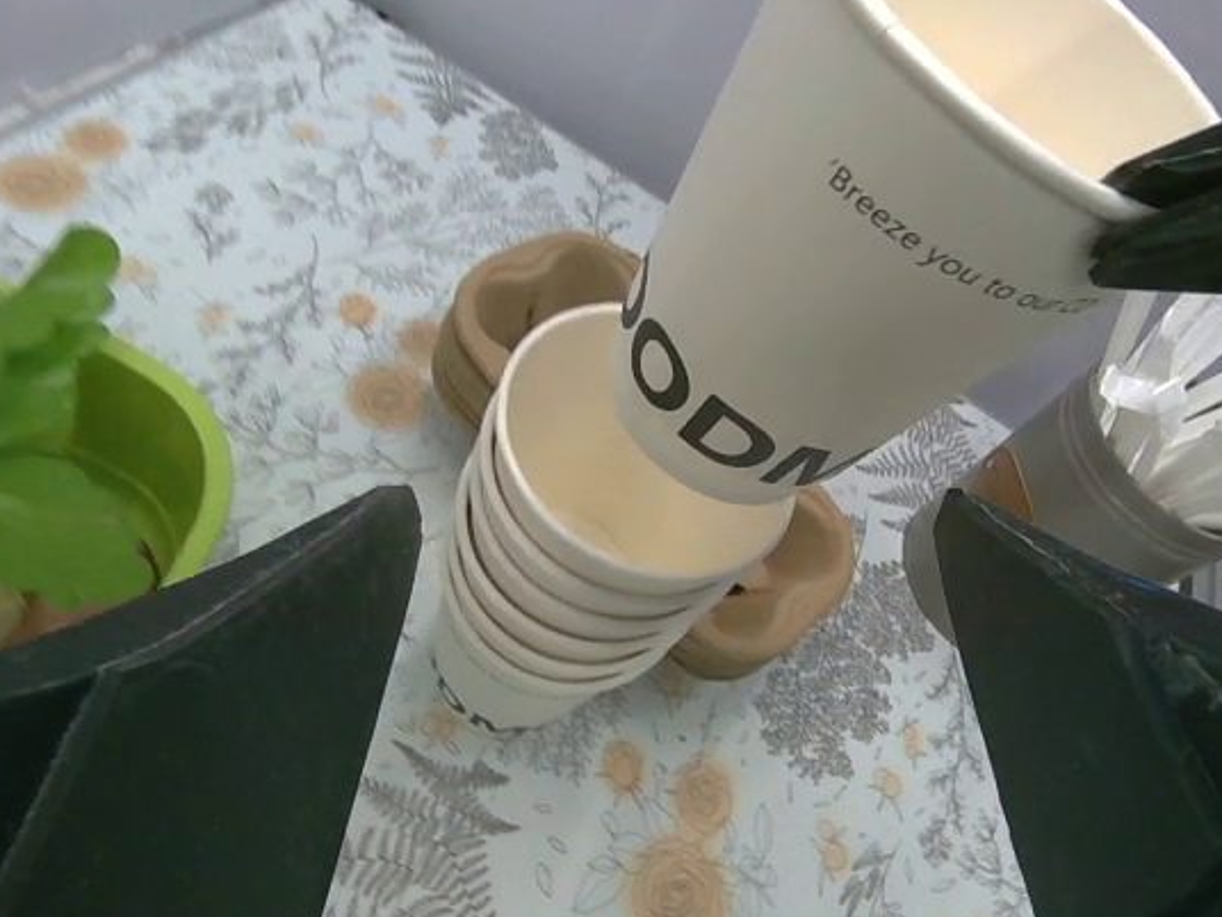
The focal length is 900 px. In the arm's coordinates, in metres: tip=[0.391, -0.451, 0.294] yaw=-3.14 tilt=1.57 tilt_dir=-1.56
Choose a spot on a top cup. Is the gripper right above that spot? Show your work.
Top cup: pixel (890, 206)
Spot straight below the gripper: (425, 864)
Gap right in the picture ≈ 0.010 m
Gap up in the picture ≈ 0.019 m
Picture right, in the arm's axes = (cos(yaw), sin(yaw)) = (cos(-3.14), sin(-3.14)) = (-1.000, -0.002)
Picture up, in the arm's axes = (-sin(yaw), cos(yaw)) = (0.002, -1.000)
Move = gap right * picture right + gap up * picture up = 0.010 * (-1.000, -0.002) + 0.019 * (0.002, -1.000) = (-0.010, -0.019) m
Target = tip + move = (0.391, -0.451) + (-0.010, -0.019) = (0.381, -0.470) m
Length of the move = sqrt((-0.010)^2 + (-0.019)^2) = 0.021 m
Lined up (within 0.02 m)? 0.021 >= 0.02, so no
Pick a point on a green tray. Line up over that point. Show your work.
Green tray: pixel (149, 439)
Spot straight below the gripper: (425, 864)
Gap right in the picture ≈ -0.139 m
Gap up in the picture ≈ 0.124 m
Picture right, in the arm's axes = (cos(yaw), sin(yaw)) = (cos(-3.14), sin(-3.14)) = (-1.000, -0.002)
Picture up, in the arm's axes = (-sin(yaw), cos(yaw)) = (0.002, -1.000)
Move = gap right * picture right + gap up * picture up = -0.139 * (-1.000, -0.002) + 0.124 * (0.002, -1.000) = (0.139, -0.124) m
Target = tip + move = (0.391, -0.451) + (0.139, -0.124) = (0.530, -0.575) m
Length of the move = sqrt(0.139^2 + (-0.124)^2) = 0.186 m
Lined up already (within 0.02 m)? 0.186 >= 0.02, so no
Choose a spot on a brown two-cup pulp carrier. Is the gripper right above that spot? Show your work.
Brown two-cup pulp carrier: pixel (564, 270)
Spot straight below the gripper: (425, 864)
Gap right in the picture ≈ 0.003 m
Gap up in the picture ≈ 0.239 m
Picture right, in the arm's axes = (cos(yaw), sin(yaw)) = (cos(-3.14), sin(-3.14)) = (-1.000, -0.002)
Picture up, in the arm's axes = (-sin(yaw), cos(yaw)) = (0.002, -1.000)
Move = gap right * picture right + gap up * picture up = 0.003 * (-1.000, -0.002) + 0.239 * (0.002, -1.000) = (-0.003, -0.239) m
Target = tip + move = (0.391, -0.451) + (-0.003, -0.239) = (0.388, -0.690) m
Length of the move = sqrt((-0.003)^2 + (-0.239)^2) = 0.239 m
Lined up (within 0.02 m)? 0.239 >= 0.02, so no
